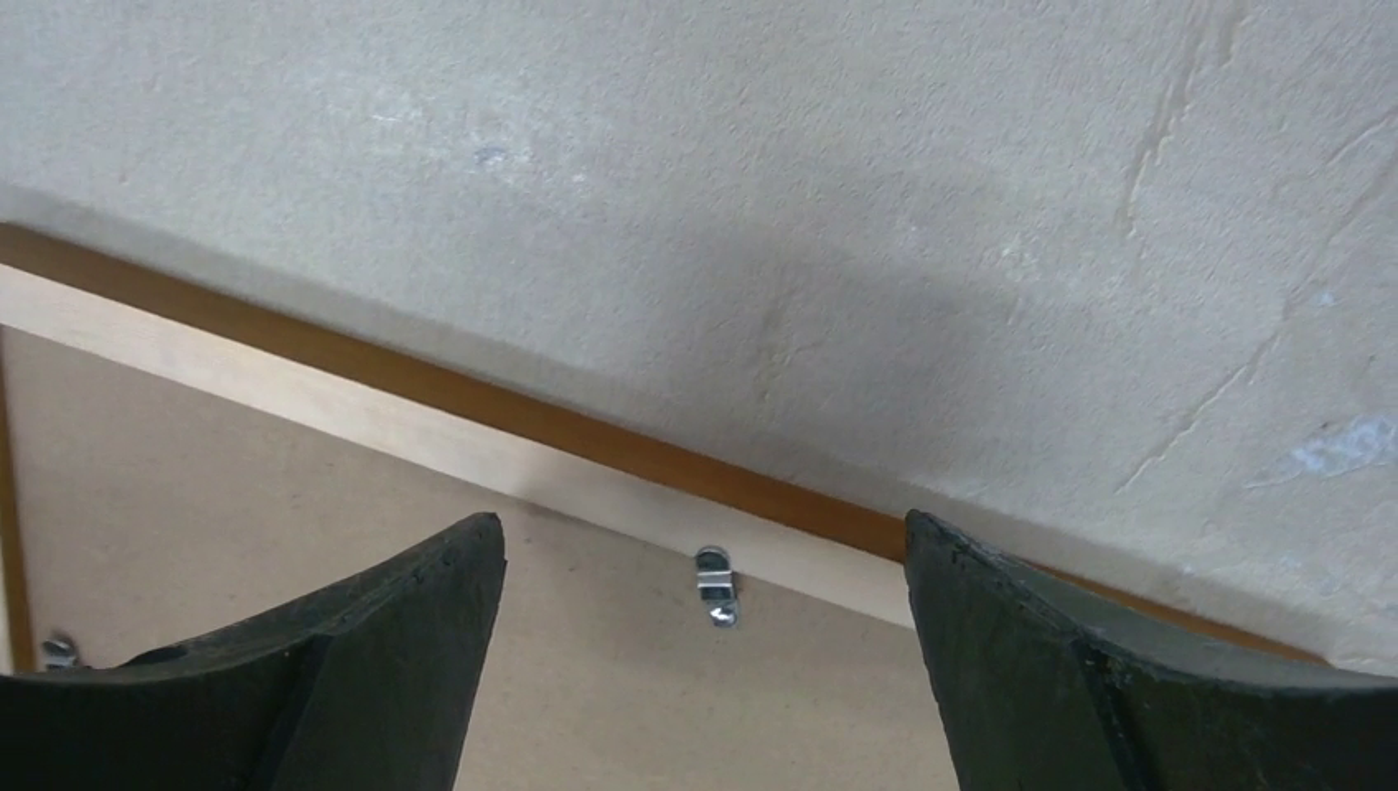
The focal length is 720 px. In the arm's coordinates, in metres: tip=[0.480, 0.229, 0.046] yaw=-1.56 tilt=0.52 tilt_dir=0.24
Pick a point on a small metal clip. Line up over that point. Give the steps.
Small metal clip: pixel (711, 561)
Spot straight below the gripper: (709, 511)
Gap right in the picture ≈ 0.001 m
Gap up in the picture ≈ -0.014 m
Picture right, in the arm's axes = (cos(yaw), sin(yaw)) = (cos(-1.56), sin(-1.56)) = (0.011, -1.000)
Picture up, in the arm's axes = (-sin(yaw), cos(yaw)) = (1.000, 0.011)
Move = gap right × picture right + gap up × picture up = 0.001 × (0.011, -1.000) + (-0.014) × (1.000, 0.011) = (-0.014, -0.001) m
Target = tip + move = (0.480, 0.229) + (-0.014, -0.001) = (0.466, 0.228) m
Length of the move = √((-0.014)² + (-0.001)²) = 0.014 m
Lined up already (within 0.02 m)? 0.014 < 0.02, so yes
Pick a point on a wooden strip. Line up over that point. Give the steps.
Wooden strip: pixel (394, 374)
Spot straight below the gripper: (709, 511)
Gap right in the picture ≈ -0.072 m
Gap up in the picture ≈ 0.028 m
Picture right, in the arm's axes = (cos(yaw), sin(yaw)) = (cos(-1.56), sin(-1.56)) = (0.011, -1.000)
Picture up, in the arm's axes = (-sin(yaw), cos(yaw)) = (1.000, 0.011)
Move = gap right × picture right + gap up × picture up = -0.072 × (0.011, -1.000) + 0.028 × (1.000, 0.011) = (0.027, 0.072) m
Target = tip + move = (0.480, 0.229) + (0.027, 0.072) = (0.507, 0.301) m
Length of the move = √(0.027² + 0.072²) = 0.077 m
Lined up already (within 0.02 m)? 0.077 ≥ 0.02, so no
